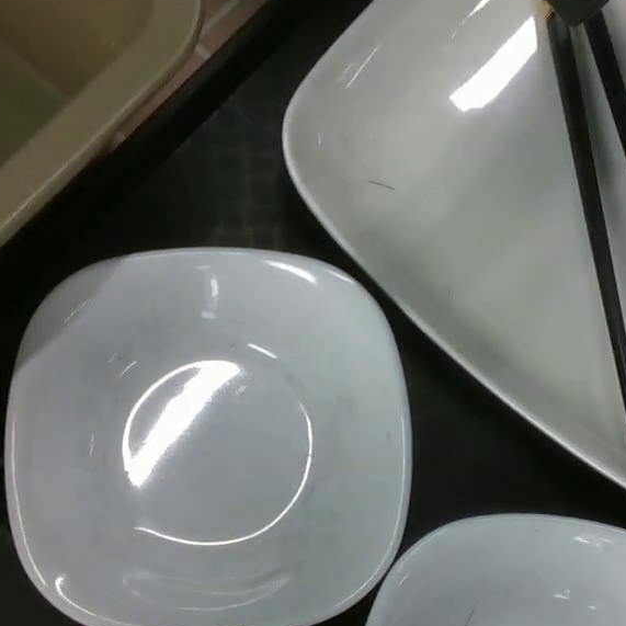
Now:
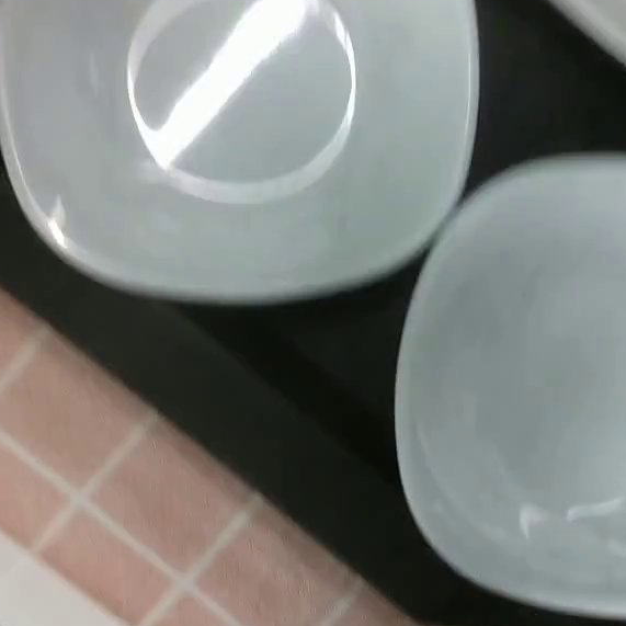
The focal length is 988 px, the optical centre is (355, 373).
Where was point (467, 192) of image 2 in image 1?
[405, 543]
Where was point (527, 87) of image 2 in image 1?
[455, 453]
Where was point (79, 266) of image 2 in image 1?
[66, 614]
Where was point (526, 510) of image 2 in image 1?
out of view
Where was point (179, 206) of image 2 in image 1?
[157, 558]
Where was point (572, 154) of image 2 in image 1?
[496, 509]
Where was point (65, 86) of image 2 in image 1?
[67, 459]
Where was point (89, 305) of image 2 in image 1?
out of view
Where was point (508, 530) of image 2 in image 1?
out of view
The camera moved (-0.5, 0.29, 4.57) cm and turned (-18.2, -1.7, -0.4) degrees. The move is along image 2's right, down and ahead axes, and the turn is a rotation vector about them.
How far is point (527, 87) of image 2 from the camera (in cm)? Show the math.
In image 1: (455, 453)
Lens distortion: small
With the camera's turn undone = (455, 453) rotated by (18.2, 1.7, 0.4) degrees = (488, 135)
Shift in y = 135 - 87 = 48 px
Pixels from centre = 135 - 373 = -238 px
Depth = (focal length * move down - pixels from centre * move ahead) / shift = (988 * 0.29 - (-238) * 4.57) / 48 = (286.52 - (-1087.66)) / 48 = 1374.18 / 48 = 28.6 cm
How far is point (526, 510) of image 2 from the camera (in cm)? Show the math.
In image 1: out of view, so can't triangulate
Depth by eye: about 28.9 cm
